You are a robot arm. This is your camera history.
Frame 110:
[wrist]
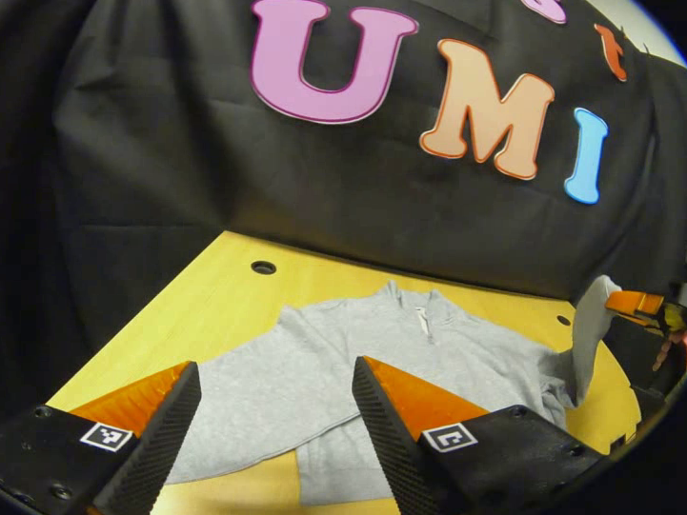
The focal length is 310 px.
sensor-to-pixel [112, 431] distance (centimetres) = 5.8
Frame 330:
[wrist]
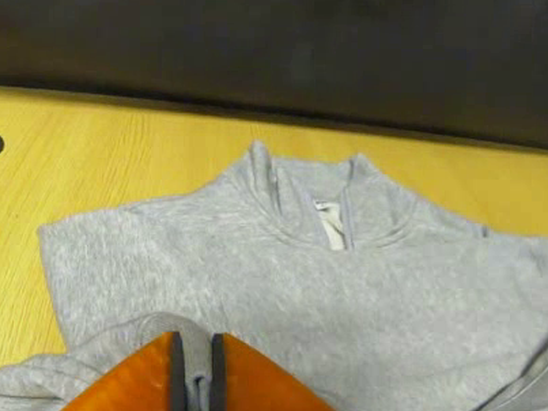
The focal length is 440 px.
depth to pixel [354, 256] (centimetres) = 31.9
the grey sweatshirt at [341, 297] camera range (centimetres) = 28.6
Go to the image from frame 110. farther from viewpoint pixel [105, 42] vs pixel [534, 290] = pixel [534, 290]
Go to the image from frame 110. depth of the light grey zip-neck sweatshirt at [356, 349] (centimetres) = 43.7
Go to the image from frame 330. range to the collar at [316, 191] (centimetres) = 37.0
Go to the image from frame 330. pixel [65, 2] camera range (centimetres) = 32.6
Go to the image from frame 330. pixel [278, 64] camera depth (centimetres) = 41.0
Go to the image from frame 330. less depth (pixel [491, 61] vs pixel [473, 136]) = pixel [491, 61]
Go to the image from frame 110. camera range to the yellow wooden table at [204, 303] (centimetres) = 43.3
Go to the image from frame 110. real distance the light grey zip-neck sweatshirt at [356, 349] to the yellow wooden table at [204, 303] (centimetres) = 24.7
